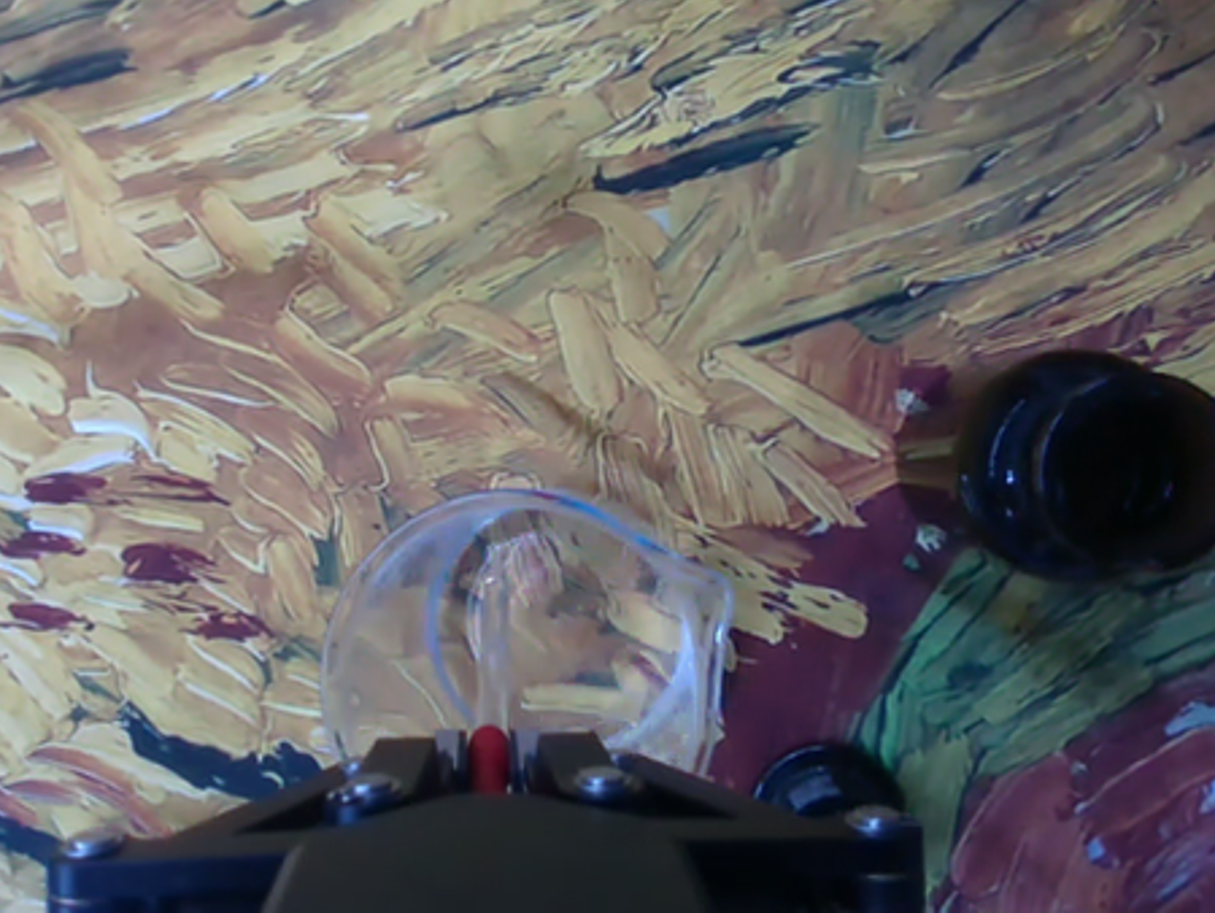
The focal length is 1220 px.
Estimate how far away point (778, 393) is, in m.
0.359
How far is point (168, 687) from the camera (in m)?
0.375
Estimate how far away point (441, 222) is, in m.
0.368
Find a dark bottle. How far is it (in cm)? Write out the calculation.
Location: (1102, 465)
Opposite edges: (1101, 355), (1101, 576)
Apparent size = 576 − 355 = 221 px
True size ≈ 4.8 cm
Distance from the camera = focal length × true size / apparent size = 1220 × 4.8 / 221 = 26.5 cm
